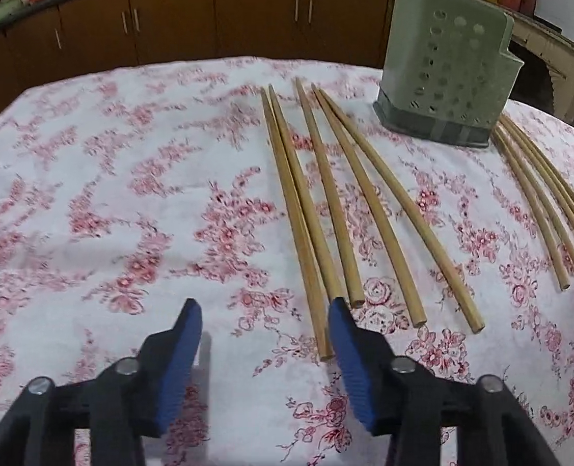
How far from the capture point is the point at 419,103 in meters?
0.242

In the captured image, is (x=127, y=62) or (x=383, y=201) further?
(x=127, y=62)

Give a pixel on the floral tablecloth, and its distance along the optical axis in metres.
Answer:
(89, 214), 0.176 metres

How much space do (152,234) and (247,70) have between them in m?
0.258

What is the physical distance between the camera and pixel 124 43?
108.8cm

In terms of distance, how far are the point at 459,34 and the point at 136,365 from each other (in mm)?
288

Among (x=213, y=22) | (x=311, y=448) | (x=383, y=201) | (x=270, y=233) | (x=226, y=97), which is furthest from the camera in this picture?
(x=213, y=22)

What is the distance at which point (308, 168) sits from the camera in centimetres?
22.1

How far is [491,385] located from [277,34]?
1.438 m

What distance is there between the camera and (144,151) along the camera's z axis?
222 millimetres

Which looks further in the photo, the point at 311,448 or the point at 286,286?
the point at 286,286

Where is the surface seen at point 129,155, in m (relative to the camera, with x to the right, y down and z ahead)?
(-0.122, -0.061, 0.218)

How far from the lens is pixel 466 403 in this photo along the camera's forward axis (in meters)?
0.066

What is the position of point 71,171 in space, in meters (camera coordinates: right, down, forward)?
(-0.171, -0.049, 0.203)

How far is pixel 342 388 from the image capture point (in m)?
0.125

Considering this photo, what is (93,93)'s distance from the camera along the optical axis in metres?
0.295

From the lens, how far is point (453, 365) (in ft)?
0.435

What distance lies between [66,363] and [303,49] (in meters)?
1.448
